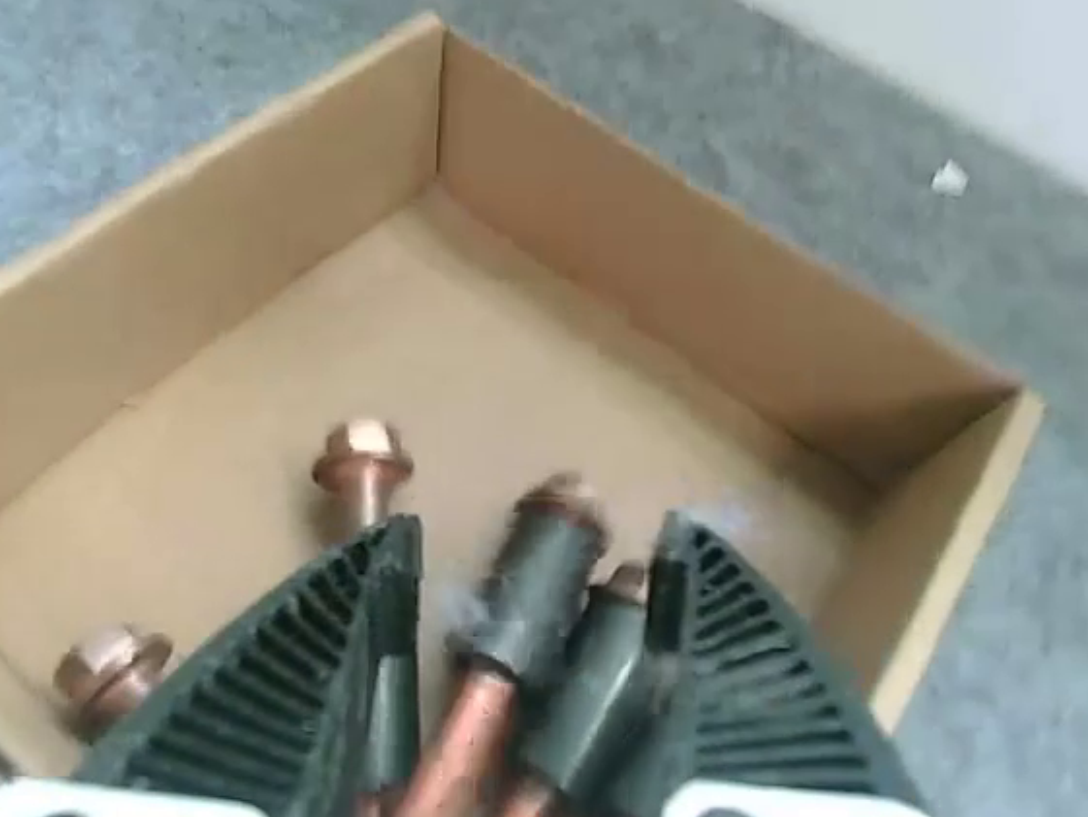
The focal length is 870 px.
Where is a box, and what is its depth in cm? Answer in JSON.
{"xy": [419, 245], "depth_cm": 22.6}
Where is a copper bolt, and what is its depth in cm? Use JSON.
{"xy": [109, 672], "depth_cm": 14.1}
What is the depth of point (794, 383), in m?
0.198
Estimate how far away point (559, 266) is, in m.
0.225
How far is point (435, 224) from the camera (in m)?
0.231
